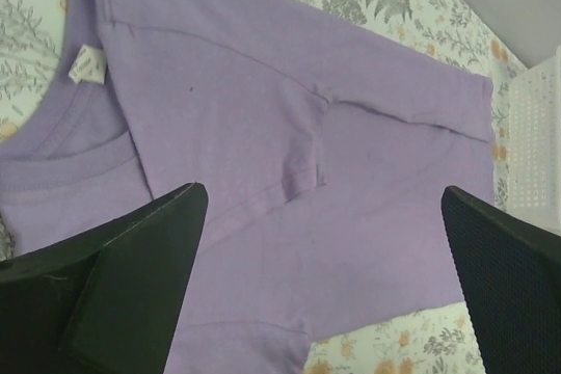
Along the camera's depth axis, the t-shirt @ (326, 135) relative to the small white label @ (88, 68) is farther.
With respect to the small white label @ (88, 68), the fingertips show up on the right side of the frame.
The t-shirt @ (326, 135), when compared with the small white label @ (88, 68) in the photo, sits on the right.
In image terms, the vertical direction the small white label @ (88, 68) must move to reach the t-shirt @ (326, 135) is down.
